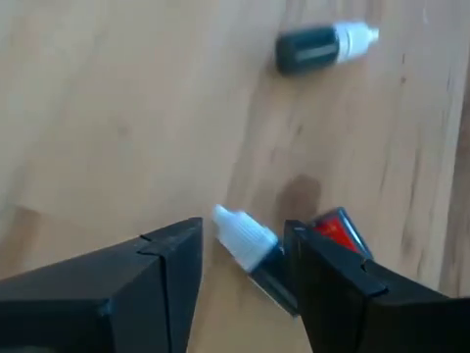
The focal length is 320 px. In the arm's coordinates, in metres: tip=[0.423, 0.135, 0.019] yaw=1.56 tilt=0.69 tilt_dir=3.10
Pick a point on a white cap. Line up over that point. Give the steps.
White cap: pixel (247, 243)
Going straight down, the gripper lands at: (247, 232)
Error right in the picture ≈ 0.000 m
Error up in the picture ≈ -0.004 m
Picture right, in the arm's axes = (cos(yaw), sin(yaw)) = (cos(1.56), sin(1.56)) = (0.011, 1.000)
Picture up, in the arm's axes = (-sin(yaw), cos(yaw)) = (-1.000, 0.011)
Move = error right · picture right + error up · picture up = 0.000 · (0.011, 1.000) + (-0.004) · (-1.000, 0.011) = (0.004, 0.000) m
New position = tip + move = (0.423, 0.135) + (0.004, 0.000) = (0.427, 0.135) m
Distance to move = √(0.004² + 0.000²) = 0.004 m
Lined up to begin with (within 0.02 m)? 0.004 < 0.02, so yes
